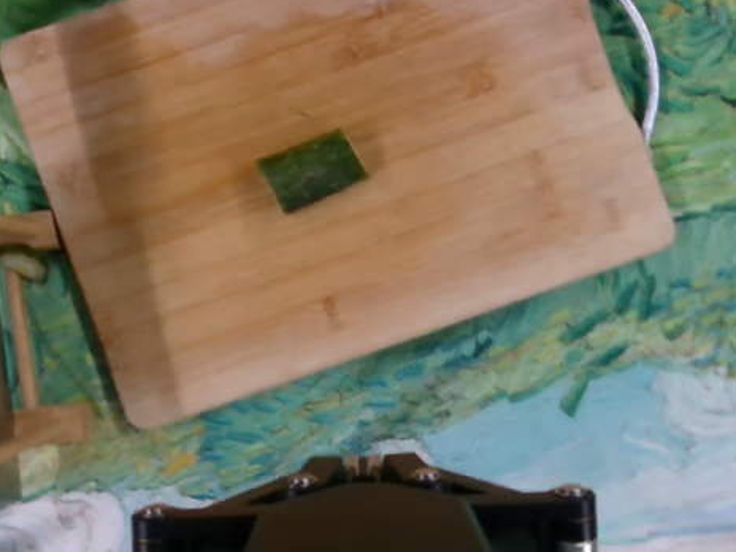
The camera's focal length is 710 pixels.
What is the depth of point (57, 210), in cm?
41.3
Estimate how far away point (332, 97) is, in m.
0.415
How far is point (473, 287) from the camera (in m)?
0.419
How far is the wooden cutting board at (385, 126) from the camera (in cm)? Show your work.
Real size ~ 32.9 cm
Edges: (64, 240), (602, 51)
Size in the image = sqrt((602 - 64)**2 + (240 - 51)**2) = 570 px
Distance = focal length * real size / size in the image = 710 * 32.9 / 570 = 41.0 cm
